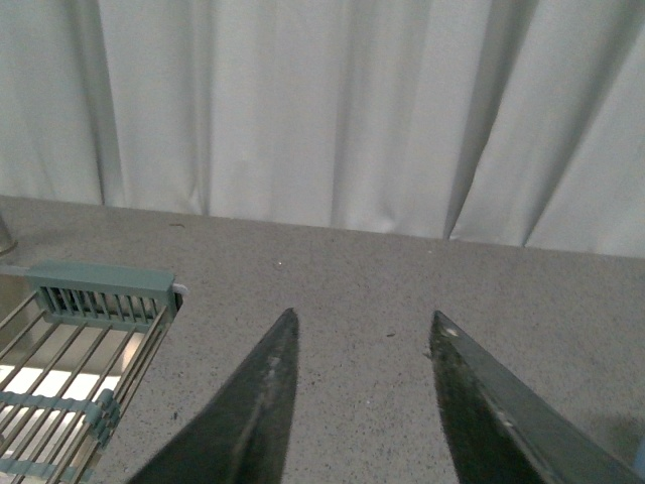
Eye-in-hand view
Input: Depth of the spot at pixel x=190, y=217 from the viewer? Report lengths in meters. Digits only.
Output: 0.670
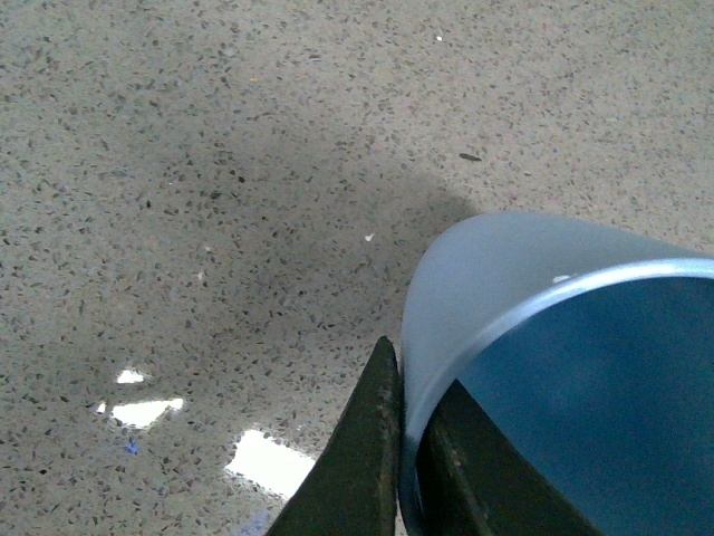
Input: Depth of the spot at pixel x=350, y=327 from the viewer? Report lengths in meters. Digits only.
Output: 0.181
